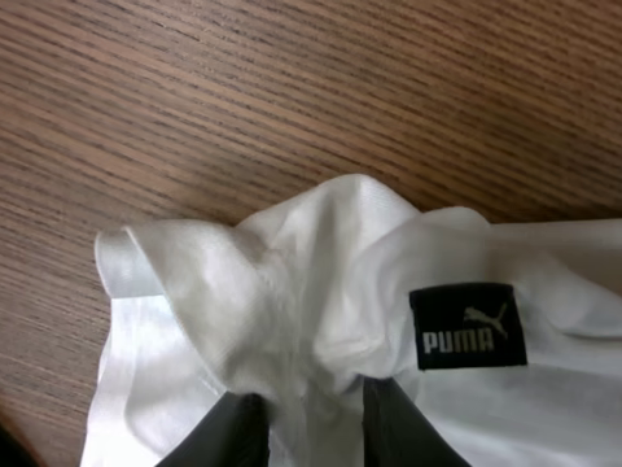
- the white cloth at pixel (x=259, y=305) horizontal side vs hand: left
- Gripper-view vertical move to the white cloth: up
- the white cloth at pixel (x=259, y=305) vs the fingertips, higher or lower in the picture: higher
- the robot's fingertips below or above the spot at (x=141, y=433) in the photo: above
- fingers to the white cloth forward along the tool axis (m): 0.012
